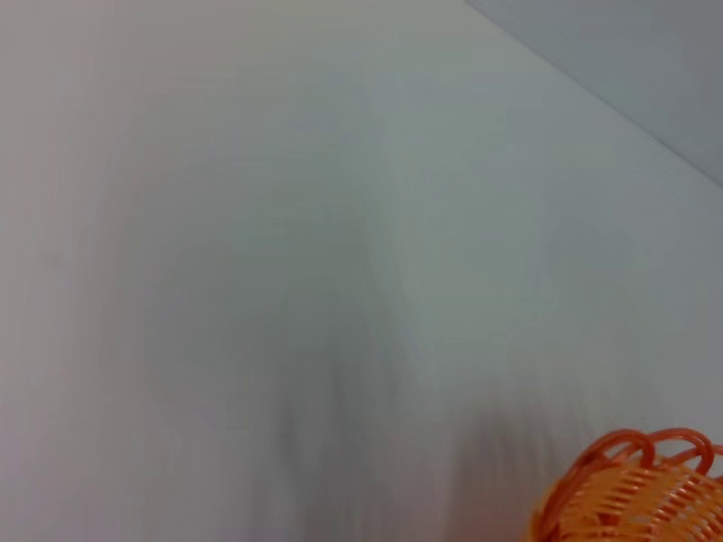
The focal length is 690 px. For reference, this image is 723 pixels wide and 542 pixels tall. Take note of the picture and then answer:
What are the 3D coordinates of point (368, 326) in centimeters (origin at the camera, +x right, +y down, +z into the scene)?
(0.5, 1.7, 21.9)

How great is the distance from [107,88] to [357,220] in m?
0.089

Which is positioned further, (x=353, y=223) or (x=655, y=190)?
(x=655, y=190)

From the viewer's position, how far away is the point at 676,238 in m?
0.442

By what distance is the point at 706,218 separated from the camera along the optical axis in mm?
505

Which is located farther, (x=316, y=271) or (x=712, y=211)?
(x=712, y=211)

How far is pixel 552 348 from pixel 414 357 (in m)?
0.089

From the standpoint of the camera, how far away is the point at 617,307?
34.7cm

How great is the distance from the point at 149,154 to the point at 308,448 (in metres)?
0.091

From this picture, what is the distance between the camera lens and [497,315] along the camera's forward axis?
0.272 m

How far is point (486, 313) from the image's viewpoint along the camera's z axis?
267 millimetres

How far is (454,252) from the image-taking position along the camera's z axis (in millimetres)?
269

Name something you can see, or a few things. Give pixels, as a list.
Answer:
- basket (633,491)

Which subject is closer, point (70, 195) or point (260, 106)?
point (70, 195)

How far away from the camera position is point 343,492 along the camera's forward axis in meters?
0.187

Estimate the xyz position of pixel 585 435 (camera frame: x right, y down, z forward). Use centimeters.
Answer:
(9.4, 6.5, 28.0)

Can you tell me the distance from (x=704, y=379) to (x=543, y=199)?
0.476ft

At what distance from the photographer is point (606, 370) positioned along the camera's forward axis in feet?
1.026
